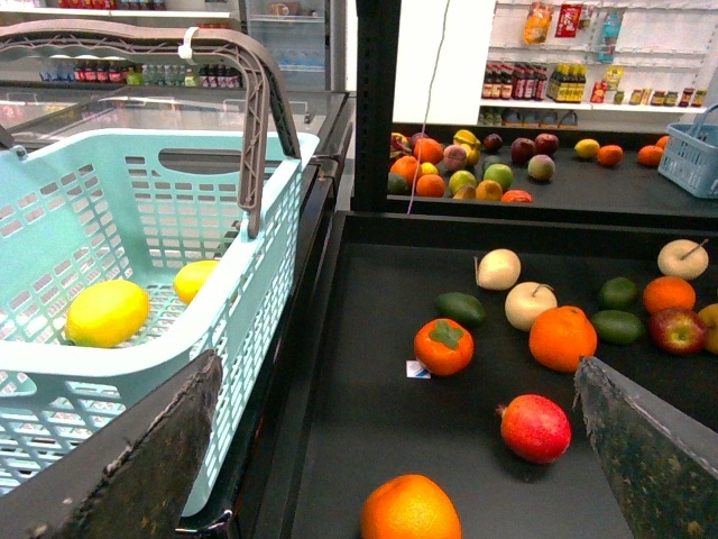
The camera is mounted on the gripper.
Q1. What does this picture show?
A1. A gripper's fingers reach over a dark display surface with scattered fruit in a shop-like setting, beside a pale green shopping basket holding yellow fruit, with shelves of bottles and packets in the background.

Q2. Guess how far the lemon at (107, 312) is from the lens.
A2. Maybe 0.447 meters.

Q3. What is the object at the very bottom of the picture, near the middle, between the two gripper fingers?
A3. It is a round orange fruit.

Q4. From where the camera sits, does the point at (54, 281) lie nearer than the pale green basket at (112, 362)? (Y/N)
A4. N

